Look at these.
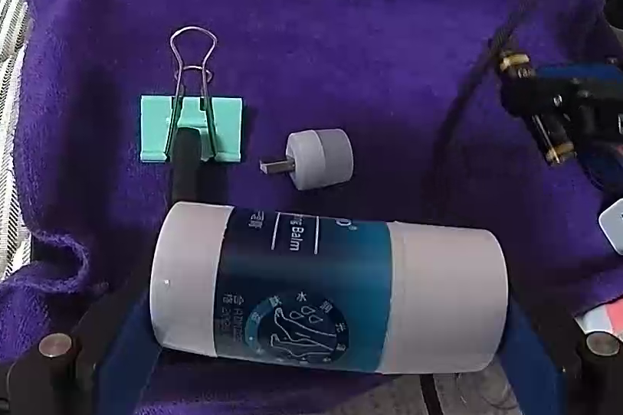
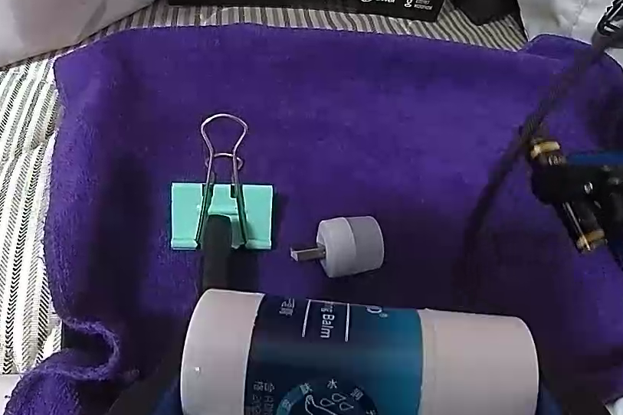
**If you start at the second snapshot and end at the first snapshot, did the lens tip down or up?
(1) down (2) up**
1

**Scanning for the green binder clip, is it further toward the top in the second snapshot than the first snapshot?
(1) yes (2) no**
2

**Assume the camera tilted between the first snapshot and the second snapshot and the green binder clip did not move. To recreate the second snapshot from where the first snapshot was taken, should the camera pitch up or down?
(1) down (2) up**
2

